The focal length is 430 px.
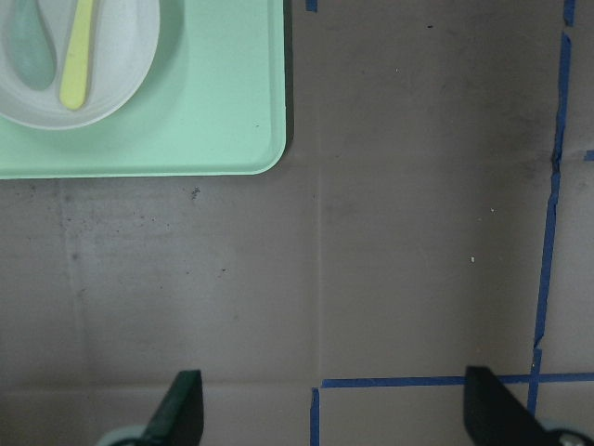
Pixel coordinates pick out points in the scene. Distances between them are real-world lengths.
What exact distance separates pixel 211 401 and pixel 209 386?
0.062ft

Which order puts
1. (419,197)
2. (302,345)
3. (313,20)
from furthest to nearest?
(302,345) > (419,197) > (313,20)

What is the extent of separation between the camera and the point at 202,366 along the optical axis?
457mm

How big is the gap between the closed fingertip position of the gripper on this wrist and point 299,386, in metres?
0.325

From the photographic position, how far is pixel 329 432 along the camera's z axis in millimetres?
476

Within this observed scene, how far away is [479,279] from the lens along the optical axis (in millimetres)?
443

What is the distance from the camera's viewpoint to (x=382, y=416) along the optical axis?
47.3cm

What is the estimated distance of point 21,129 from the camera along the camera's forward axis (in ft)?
1.327

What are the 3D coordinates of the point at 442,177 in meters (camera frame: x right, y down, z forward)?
(0.141, -0.046, 0.421)

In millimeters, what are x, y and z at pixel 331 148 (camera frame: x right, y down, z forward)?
(32, -73, 414)

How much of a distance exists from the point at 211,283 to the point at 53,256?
0.522ft

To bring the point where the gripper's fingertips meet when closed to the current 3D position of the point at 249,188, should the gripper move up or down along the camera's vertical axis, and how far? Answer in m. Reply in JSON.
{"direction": "up", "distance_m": 0.093}

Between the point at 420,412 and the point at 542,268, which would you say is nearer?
the point at 542,268

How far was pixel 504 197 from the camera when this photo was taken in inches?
16.78

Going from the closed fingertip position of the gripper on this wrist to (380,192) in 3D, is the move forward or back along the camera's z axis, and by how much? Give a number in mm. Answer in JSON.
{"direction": "forward", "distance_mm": 263}

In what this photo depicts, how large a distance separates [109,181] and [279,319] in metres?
0.218

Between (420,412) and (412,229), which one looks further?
(420,412)

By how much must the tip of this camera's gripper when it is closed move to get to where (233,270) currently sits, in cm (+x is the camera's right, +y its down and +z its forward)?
(-7.8, -1.1, 27.6)

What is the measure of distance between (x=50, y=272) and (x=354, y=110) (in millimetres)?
341

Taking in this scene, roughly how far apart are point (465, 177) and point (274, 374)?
0.283m

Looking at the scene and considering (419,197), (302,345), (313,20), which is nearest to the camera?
(313,20)

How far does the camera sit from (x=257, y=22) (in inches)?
15.33

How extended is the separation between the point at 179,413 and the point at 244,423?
0.389m

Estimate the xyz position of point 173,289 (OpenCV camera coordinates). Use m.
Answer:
(-0.127, 0.066, 0.439)

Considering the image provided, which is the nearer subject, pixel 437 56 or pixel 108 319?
pixel 437 56

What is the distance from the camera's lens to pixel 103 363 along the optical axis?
0.454 meters

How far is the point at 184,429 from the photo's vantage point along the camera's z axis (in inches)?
4.92
